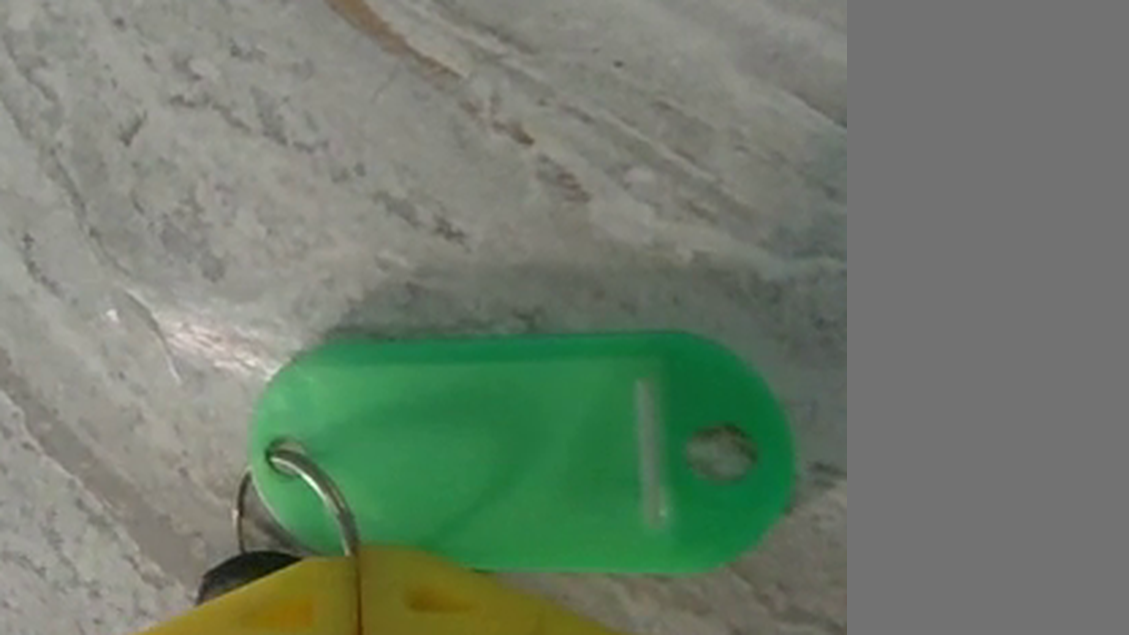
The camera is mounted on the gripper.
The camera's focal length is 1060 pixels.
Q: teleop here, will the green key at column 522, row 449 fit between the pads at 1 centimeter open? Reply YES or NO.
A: NO
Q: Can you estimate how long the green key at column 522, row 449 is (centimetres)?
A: 4.9 centimeters
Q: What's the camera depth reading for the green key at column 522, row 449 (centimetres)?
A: 9.4 centimeters
